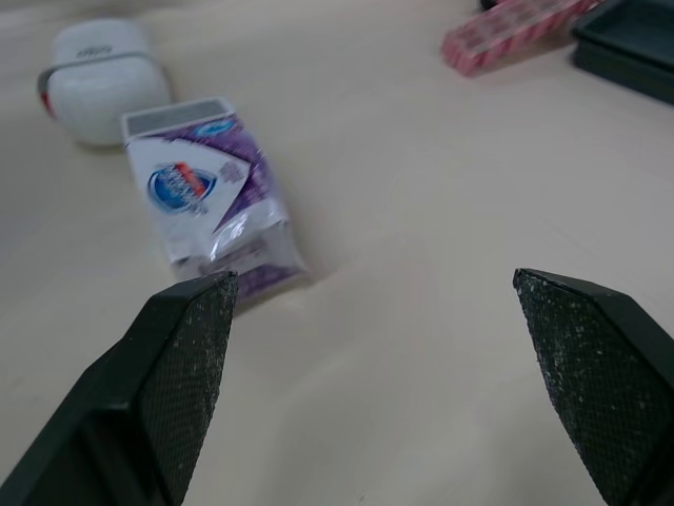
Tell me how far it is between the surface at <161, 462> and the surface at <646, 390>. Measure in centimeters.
About 7.3 cm apart.

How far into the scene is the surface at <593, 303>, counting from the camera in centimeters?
The surface at <593, 303> sits about 7.3 cm away.

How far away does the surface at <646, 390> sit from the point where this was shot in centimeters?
Its depth is about 6.0 cm.

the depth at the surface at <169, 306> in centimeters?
About 7.2 cm.

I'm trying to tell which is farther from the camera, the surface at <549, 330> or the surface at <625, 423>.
It's the surface at <549, 330>.

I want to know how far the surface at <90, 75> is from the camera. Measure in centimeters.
Approximately 23.2 cm.

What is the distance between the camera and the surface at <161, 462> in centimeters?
Roughly 6.1 cm from the viewpoint.

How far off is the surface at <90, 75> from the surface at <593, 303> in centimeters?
Somewhere around 26.9 cm.

